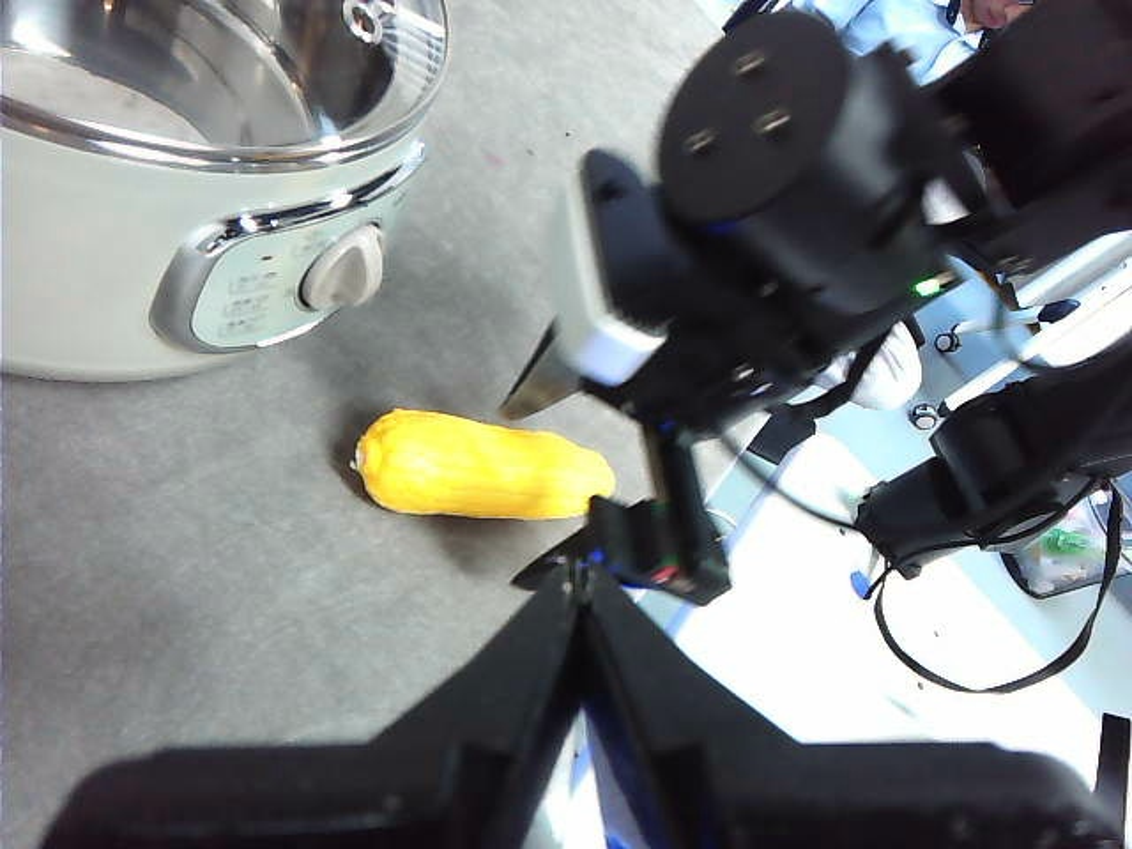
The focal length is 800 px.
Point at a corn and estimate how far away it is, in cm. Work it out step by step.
Pixel: (480, 467)
Endpoints: (480, 516), (488, 425)
Apparent span = √((488 − 480)² + (516 − 425)²) = 91 px
Physical span ≈ 4.2 cm
Depth = focal length × physical span ÷ apparent span = 800 × 4.2 ÷ 91 = 36.9 cm
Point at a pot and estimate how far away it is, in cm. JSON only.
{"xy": [214, 266], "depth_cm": 25.4}
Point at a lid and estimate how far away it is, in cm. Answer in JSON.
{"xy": [214, 73], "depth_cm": 37.9}
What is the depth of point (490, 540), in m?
0.38
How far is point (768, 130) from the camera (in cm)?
20.5
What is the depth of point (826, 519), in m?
0.52
